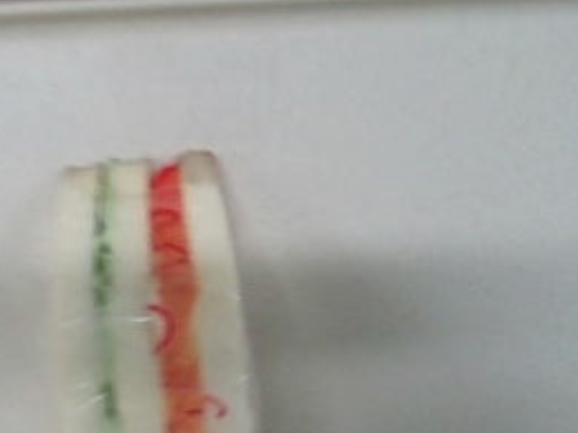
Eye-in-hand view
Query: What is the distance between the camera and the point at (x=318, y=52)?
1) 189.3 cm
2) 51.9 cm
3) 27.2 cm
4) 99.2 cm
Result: 3) 27.2 cm
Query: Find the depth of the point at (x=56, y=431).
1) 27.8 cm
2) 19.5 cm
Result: 2) 19.5 cm
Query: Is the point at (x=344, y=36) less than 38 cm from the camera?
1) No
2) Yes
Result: 2) Yes
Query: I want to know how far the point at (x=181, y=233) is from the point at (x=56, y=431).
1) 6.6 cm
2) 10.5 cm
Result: 1) 6.6 cm
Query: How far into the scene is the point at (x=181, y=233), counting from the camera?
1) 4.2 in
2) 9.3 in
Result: 2) 9.3 in
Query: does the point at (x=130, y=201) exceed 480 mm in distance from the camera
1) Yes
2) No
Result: 2) No
